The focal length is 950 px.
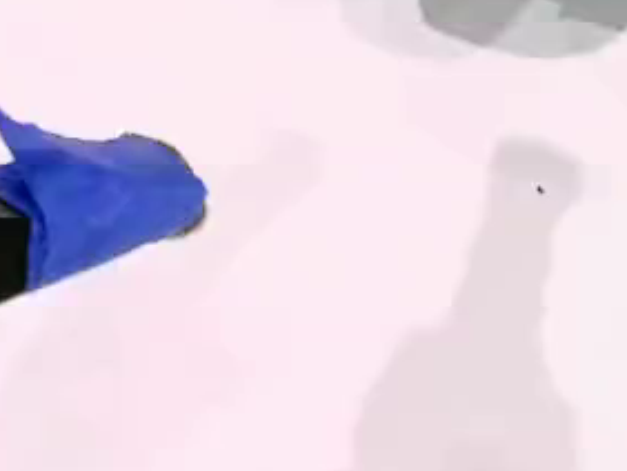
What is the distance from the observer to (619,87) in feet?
0.523

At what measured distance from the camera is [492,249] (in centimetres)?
16.8

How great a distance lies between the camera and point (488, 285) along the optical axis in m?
0.168

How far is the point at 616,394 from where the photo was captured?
0.151 meters

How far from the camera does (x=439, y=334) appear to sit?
0.564 ft

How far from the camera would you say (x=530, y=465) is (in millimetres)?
158

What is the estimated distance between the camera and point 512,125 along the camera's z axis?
17.0 cm

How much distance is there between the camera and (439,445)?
0.168 m

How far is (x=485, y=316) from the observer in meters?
0.167
